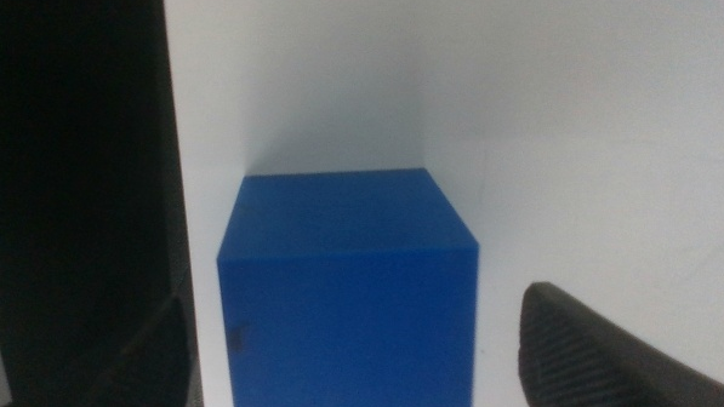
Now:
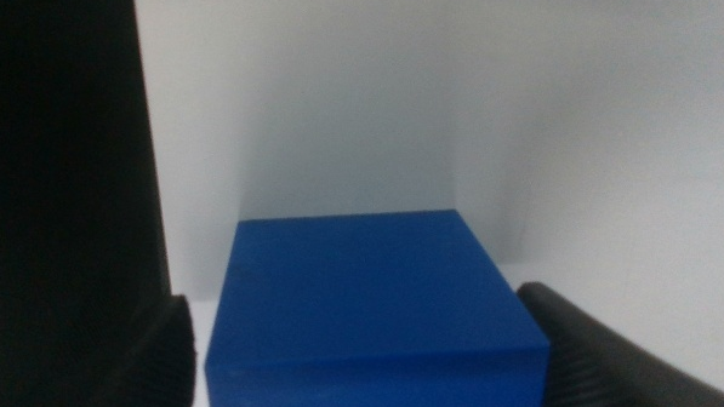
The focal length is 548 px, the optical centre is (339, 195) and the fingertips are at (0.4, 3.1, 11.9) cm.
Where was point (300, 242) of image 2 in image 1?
[293, 190]
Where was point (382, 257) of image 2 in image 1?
[359, 199]
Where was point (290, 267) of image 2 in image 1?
[284, 203]
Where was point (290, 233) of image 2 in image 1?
[286, 184]
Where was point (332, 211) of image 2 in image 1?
[322, 170]
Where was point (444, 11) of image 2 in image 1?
out of view
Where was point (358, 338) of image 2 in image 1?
[333, 245]
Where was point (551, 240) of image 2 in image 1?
[506, 194]
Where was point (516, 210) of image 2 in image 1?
[475, 168]
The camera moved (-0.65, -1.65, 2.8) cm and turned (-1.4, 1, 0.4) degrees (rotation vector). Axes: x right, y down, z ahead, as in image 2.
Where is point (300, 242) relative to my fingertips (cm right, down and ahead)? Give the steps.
In image 1: (293, 190)
Lens distortion: small
Without the rotation = (293, 190) rotated by (1.4, -1, -0.4) degrees = (283, 177)
Disparity in y = 177 - 242 = -65 px
Pixels from centre = 177 - 195 = -18 px
Depth = (focal length * move down - pixels from centre * move ahead) / disparity = (548 * (-1.65) - (-18) * 2.8) / (-65) = (-904.2 - (-50.4)) / (-65) = -853.8 / (-65) = 13.1 cm
Right of the camera = (x - centre x) * depth / focal length = (300 - 339) * 13.1 / 548 = -0.9 cm
Down from the camera = (y - centre y) * depth / focal length = (242 - 195) * 13.1 / 548 = 1.1 cm
From the fingertips = (right, down, depth) - fingertips = (-0.9, 1.1, 13.1) - (0.4, 3.1, 11.9) = (-1.3, -2.0, 1.2) cm
Between the fingers? no
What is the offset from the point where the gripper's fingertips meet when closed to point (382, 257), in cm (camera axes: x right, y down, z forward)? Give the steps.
In image 1: (359, 199)
Lens distortion: small
Without the rotation = (359, 199) rotated by (1.4, -1, -0.4) degrees = (349, 186)
Disparity in y = 186 - 257 = -71 px
Pixels from centre = 186 - 195 = -9 px
Depth = (focal length * move down - pixels from centre * move ahead) / disparity = (548 * (-1.65) - (-9) * 2.8) / (-71) = (-904.2 - (-25.2)) / (-71) = -879 / (-71) = 12.4 cm
Right of the camera = (x - centre x) * depth / focal length = (382 - 339) * 12.4 / 548 = 1.0 cm
Down from the camera = (y - centre y) * depth / focal length = (257 - 195) * 12.4 / 548 = 1.4 cm
From the fingertips = (right, down, depth) - fingertips = (1.0, 1.4, 12.4) - (0.4, 3.1, 11.9) = (0.6, -1.7, 0.5) cm
Between the fingers? maybe
